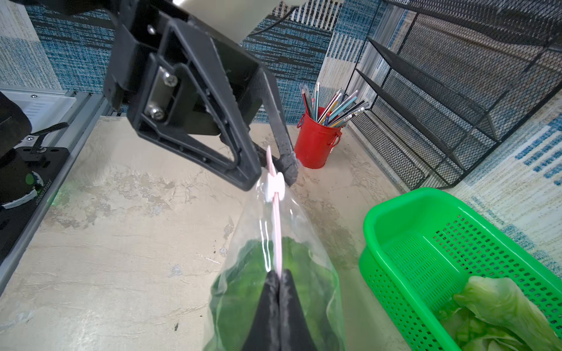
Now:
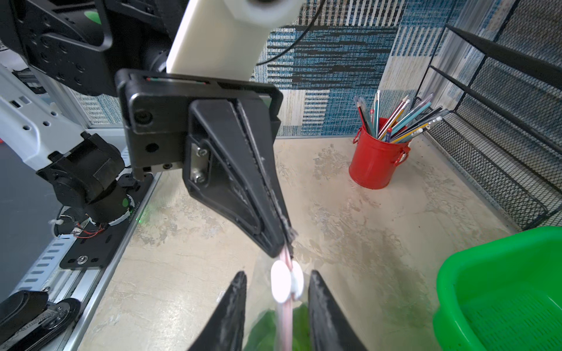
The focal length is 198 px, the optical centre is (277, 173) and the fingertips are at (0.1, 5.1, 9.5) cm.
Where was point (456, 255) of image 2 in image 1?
[374, 207]
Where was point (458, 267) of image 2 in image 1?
[376, 215]
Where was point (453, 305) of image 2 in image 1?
[374, 239]
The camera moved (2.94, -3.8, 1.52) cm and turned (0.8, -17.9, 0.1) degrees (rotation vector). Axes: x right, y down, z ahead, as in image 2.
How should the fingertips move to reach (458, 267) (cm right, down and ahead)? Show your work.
Same point in image 1: (376, 215)
Lens distortion: small, but non-square pixels can throw off triangulation
Estimated depth ≈ 22.8 cm
Right of the camera ≈ 21.0 cm
Down from the camera ≈ 10.1 cm
Offset = (right, down, depth) - fingertips = (21.0, 10.1, 22.8) - (0.1, 5.1, 9.5) = (20.9, 5.0, 13.3) cm
Would closing now pinch that exact spot? no
